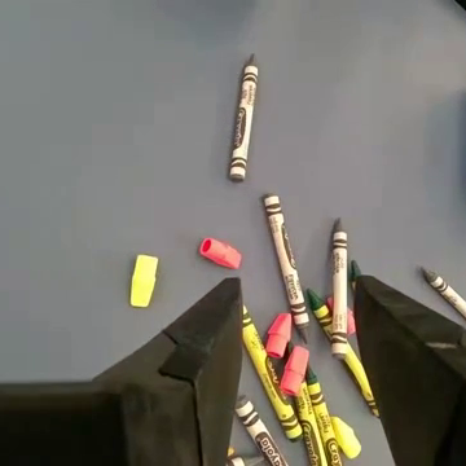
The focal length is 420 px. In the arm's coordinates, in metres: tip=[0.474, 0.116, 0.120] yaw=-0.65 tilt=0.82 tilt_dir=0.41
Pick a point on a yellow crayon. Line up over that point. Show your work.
Yellow crayon: at (253, 343)
Going straight down, the gripper lands at: (168, 339)
Gap right in the image: about 0.044 m
Gap up in the image: about 0.000 m
Image right, in the arm's axes = (cos(yaw), sin(yaw)) = (cos(-0.65), sin(-0.65)) = (0.796, -0.605)
Image up, in the arm's axes = (-sin(yaw), cos(yaw)) = (0.605, 0.796)
Move = gap right * image right + gap up * image up = 0.044 * (0.796, -0.605) + 0.000 * (0.605, 0.796) = (0.035, -0.027) m
New position = tip + move = (0.474, 0.116) + (0.035, -0.027) = (0.509, 0.089) m
Distance to move = sqrt(0.035^2 + (-0.027)^2) = 0.044 m
Lined up before moving (within 0.02 m)? 0.044 >= 0.02, so no
